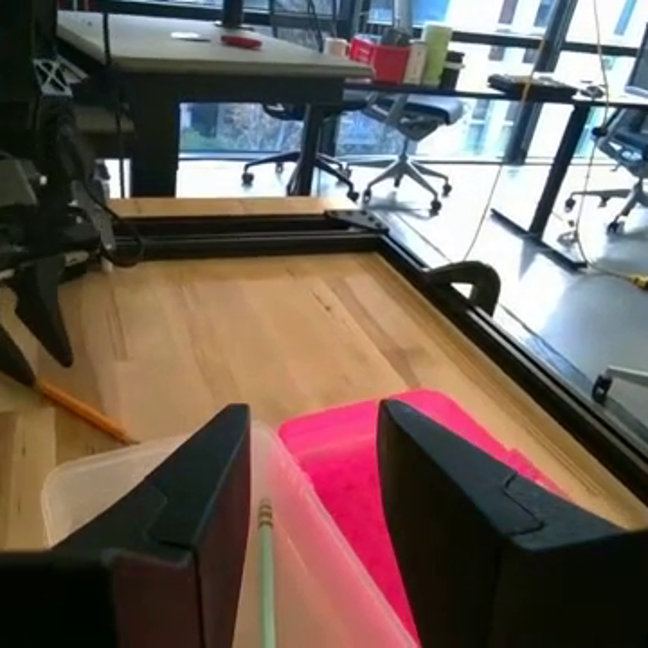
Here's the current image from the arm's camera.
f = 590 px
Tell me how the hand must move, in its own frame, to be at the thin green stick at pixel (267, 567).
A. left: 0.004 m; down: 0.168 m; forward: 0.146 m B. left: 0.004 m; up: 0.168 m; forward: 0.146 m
A
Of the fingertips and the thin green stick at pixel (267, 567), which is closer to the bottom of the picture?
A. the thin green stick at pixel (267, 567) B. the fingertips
A
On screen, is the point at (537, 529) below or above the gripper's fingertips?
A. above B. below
B
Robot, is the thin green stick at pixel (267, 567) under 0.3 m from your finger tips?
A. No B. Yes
B
